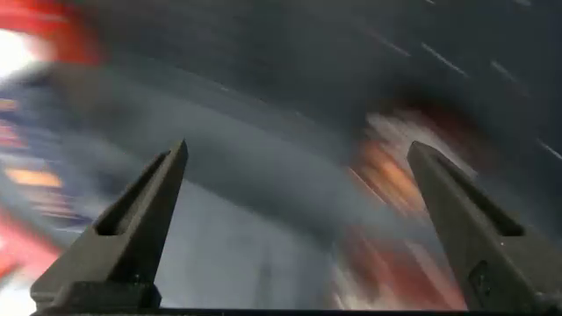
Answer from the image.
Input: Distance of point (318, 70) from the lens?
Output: about 37.2 cm
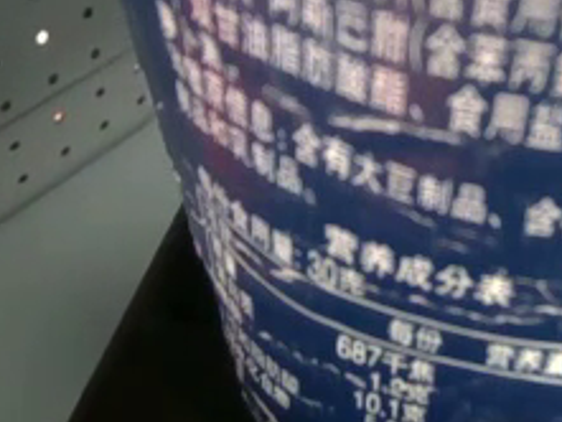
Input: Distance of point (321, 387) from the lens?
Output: about 6.6 cm
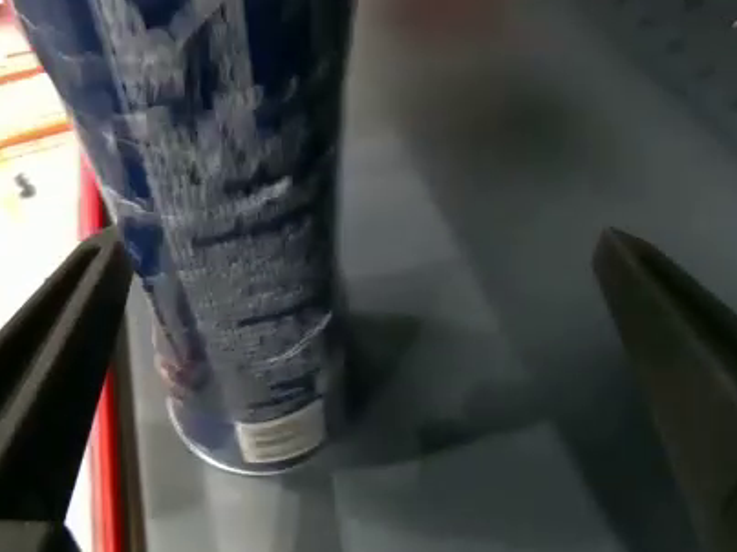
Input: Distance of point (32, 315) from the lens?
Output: about 8.9 cm
